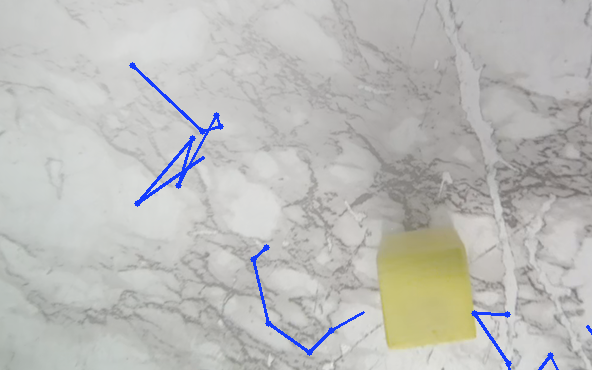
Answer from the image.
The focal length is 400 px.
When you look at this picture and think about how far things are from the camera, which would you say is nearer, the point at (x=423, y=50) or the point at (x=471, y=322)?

point at (x=471, y=322)

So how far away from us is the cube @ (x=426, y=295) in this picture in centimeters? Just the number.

13

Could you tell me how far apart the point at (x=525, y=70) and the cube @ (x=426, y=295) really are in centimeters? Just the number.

9

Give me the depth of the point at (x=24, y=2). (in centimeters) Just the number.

19

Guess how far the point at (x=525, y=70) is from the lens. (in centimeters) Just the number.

14

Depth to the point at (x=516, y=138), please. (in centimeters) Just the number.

14

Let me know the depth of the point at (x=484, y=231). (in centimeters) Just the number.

15

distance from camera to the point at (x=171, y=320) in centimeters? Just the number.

19

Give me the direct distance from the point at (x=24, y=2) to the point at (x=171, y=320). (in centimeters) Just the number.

14

